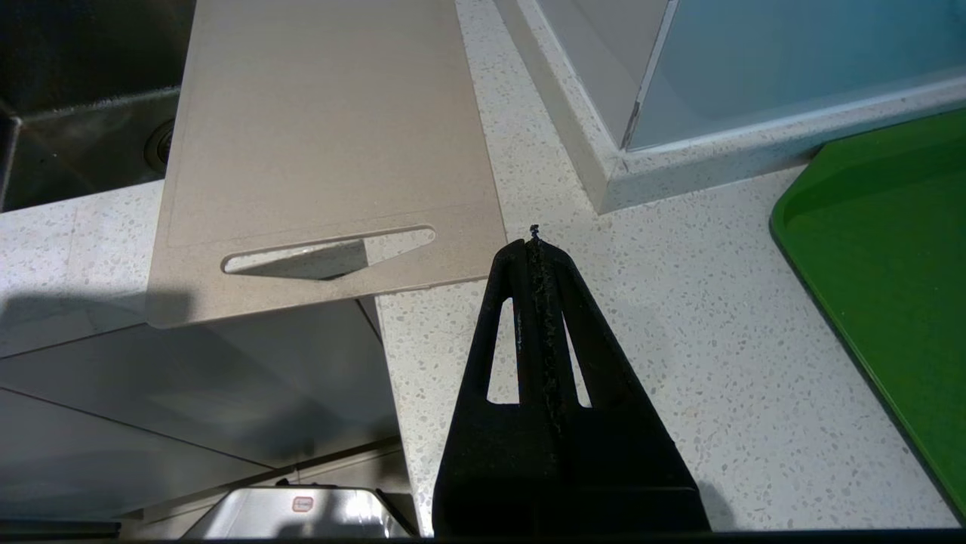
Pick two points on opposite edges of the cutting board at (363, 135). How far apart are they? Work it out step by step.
Actual size: about 26.6 cm
Edge pixels: (168, 166), (478, 118)
Apparent size = sqrt((478 - 168)^2 + (166 - 118)^2) = 314 px
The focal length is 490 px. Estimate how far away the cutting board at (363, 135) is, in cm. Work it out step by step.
Distance = focal length * actual size / apparent size = 490 * 26.6 / 314 = 41.5 cm
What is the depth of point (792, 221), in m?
0.355
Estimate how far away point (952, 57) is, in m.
0.330
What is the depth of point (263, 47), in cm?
47.3
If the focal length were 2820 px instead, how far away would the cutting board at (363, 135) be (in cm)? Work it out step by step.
Distance = focal length * actual size / apparent size = 2820 * 26.6 / 314 = 238.9 cm
